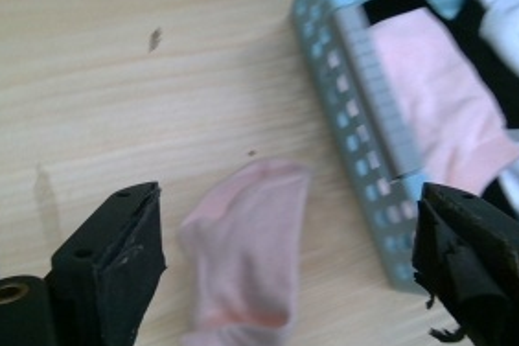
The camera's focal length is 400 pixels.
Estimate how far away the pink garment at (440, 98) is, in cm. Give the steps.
Real size: about 11.8 cm
Edges: (397, 14), (485, 184)
Size in the image = sqrt((485 - 397)^2 + (184 - 14)^2) = 191 px
Distance = focal length * real size / size in the image = 400 * 11.8 / 191 = 24.7 cm
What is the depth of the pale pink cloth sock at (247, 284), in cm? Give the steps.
Real size: about 5.6 cm
Edges: (197, 279), (296, 290)
Size in the image = sqrt((296 - 197)^2 + (290 - 279)^2) = 100 px
Distance = focal length * real size / size in the image = 400 * 5.6 / 100 = 22.4 cm
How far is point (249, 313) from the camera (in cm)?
22.1
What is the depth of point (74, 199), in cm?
22.1
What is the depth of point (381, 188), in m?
0.21
